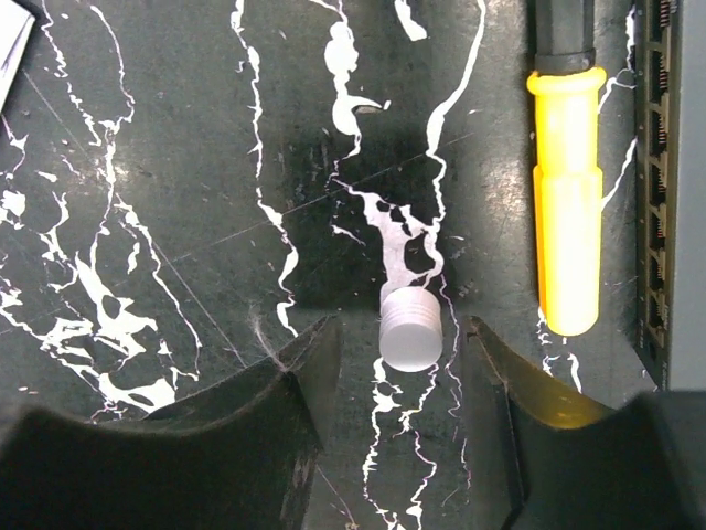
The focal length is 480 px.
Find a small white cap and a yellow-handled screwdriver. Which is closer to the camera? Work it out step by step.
Small white cap: pixel (410, 309), depth ≈ 15.0 cm
Yellow-handled screwdriver: pixel (567, 80), depth ≈ 11.4 cm
Compare the depths: 11.4 < 15.0
Closer to the camera: yellow-handled screwdriver
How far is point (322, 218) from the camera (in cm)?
14.8
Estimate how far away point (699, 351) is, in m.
0.14
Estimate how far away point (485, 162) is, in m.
0.14
